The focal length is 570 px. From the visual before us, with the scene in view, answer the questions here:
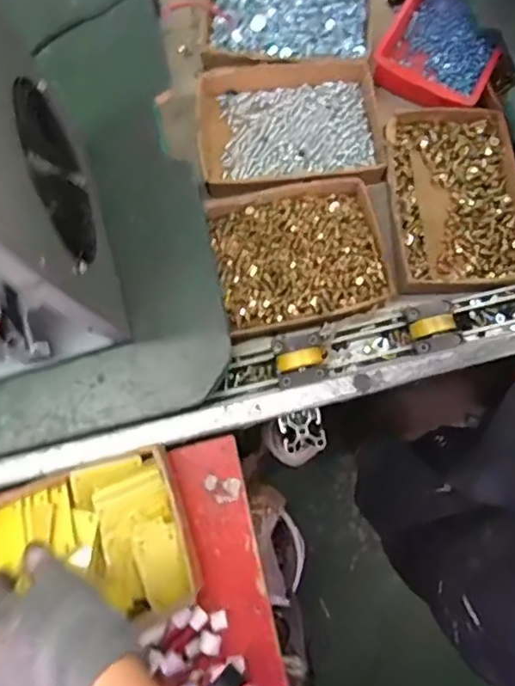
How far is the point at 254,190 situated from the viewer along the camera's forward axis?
63.4cm

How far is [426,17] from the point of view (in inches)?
28.26

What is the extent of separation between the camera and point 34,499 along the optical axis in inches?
21.26

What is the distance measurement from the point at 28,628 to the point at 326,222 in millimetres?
467

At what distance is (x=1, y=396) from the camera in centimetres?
57.5

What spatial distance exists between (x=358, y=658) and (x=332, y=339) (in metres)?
0.945

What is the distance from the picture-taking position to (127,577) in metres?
0.519

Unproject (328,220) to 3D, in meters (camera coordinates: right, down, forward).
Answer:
(0.083, -0.144, 0.643)

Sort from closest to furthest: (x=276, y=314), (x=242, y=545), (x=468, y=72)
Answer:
(x=242, y=545) → (x=276, y=314) → (x=468, y=72)

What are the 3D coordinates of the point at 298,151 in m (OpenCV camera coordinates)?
(0.052, -0.238, 0.678)

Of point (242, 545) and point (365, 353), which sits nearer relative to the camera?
point (242, 545)

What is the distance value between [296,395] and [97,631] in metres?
0.261

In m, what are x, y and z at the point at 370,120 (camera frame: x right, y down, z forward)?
(0.141, -0.278, 0.676)

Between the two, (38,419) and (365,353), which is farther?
(365,353)

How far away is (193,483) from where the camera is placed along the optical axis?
22.49 inches

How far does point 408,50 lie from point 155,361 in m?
0.526

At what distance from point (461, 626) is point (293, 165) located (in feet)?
1.665

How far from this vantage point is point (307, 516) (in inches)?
51.41

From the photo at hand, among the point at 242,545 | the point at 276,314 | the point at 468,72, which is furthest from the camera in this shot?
the point at 468,72

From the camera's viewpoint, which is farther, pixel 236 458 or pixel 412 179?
pixel 412 179

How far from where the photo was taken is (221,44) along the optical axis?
69.6 cm

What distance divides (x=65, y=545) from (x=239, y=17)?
64.2 cm

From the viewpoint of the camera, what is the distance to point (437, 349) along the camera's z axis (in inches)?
23.50
